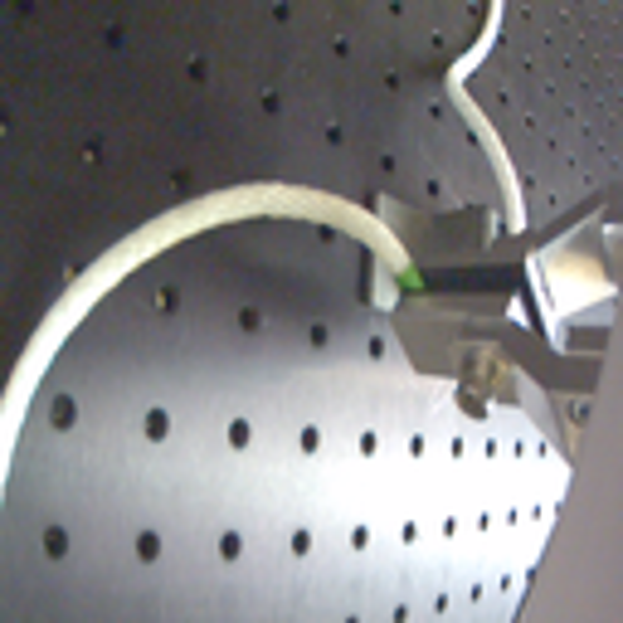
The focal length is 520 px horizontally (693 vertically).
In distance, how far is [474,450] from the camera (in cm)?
20.4

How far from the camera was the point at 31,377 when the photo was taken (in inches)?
3.91

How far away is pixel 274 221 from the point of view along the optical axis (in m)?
0.150

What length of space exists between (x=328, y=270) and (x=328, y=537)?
0.208ft

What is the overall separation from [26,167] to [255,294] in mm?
67

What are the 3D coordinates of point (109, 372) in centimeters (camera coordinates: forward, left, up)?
(12.1, 4.9, -1.0)

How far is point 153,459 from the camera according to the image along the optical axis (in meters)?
0.127

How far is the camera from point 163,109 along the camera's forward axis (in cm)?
13.1

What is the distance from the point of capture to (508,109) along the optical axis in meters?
0.228

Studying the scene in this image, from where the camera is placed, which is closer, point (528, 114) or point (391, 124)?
point (391, 124)

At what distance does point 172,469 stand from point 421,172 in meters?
0.119

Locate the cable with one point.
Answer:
(216, 206)

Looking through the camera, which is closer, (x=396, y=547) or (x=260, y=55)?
(x=260, y=55)

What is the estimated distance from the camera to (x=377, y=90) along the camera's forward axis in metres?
0.176

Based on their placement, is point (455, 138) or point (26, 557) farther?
point (455, 138)

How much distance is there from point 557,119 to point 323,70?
16.6 cm

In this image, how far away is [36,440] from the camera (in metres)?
0.110

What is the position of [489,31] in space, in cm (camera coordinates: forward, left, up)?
(20.7, -8.0, 9.4)
